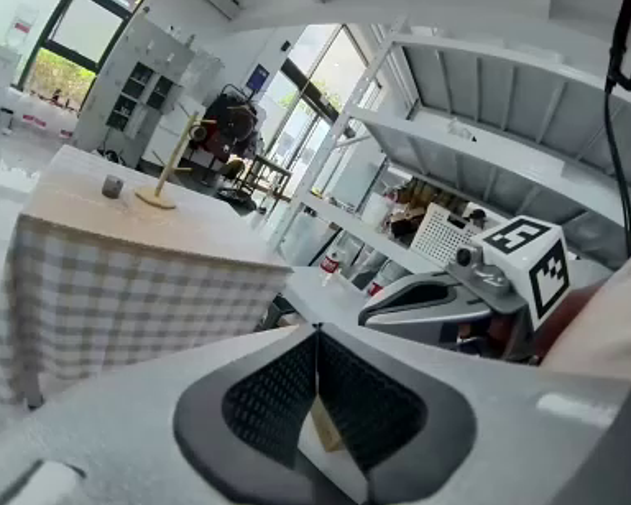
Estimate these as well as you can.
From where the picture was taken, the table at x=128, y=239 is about 19.8 inches away.
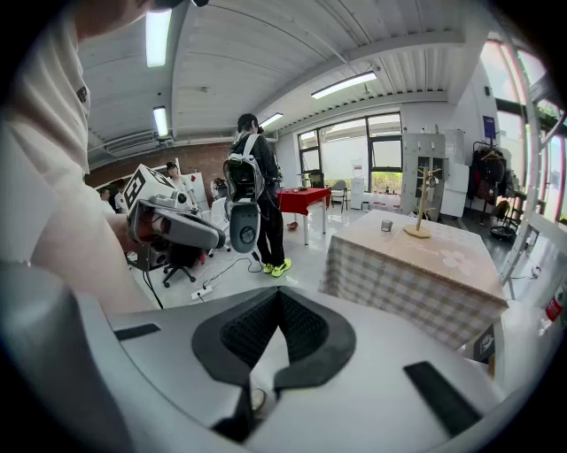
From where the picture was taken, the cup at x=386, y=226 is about 24.3 inches away.
